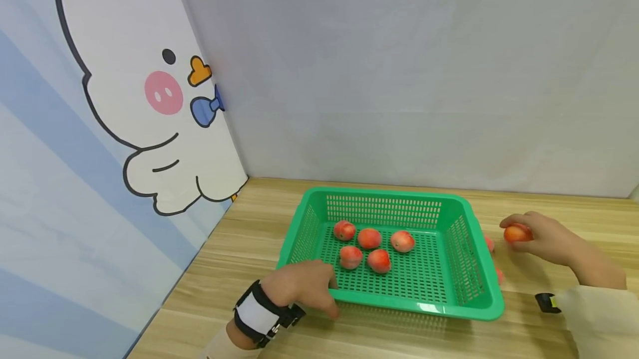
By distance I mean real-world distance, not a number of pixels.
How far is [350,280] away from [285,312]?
0.621 ft

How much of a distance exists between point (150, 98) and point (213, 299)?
1.452ft

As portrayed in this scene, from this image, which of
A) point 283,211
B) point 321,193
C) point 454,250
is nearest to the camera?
point 454,250

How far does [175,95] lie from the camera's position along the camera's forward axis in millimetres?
505

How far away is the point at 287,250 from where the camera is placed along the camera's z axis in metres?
0.46

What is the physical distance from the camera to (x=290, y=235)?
48.6 centimetres

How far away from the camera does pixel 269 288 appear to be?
34.8 cm

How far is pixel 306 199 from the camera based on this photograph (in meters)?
0.56

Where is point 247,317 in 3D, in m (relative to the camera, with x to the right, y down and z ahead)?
(-0.098, 0.197, 0.328)

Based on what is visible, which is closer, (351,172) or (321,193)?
(321,193)

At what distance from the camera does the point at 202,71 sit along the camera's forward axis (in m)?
0.57

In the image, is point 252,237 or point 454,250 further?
point 252,237

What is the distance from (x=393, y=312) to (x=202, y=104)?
61.9cm

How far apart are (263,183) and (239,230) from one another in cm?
19.6

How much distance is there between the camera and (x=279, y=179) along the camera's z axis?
2.641 feet

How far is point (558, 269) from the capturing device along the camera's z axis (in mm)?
484

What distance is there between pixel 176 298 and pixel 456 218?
0.60 m

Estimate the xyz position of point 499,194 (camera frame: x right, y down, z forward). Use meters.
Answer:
(0.445, 0.039, 0.646)

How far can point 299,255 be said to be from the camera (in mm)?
495

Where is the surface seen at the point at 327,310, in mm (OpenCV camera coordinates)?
(6, 212, 373)

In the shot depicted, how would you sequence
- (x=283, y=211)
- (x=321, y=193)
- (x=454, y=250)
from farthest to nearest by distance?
(x=283, y=211) → (x=321, y=193) → (x=454, y=250)

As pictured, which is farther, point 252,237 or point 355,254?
point 252,237

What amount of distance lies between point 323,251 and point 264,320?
0.836 ft
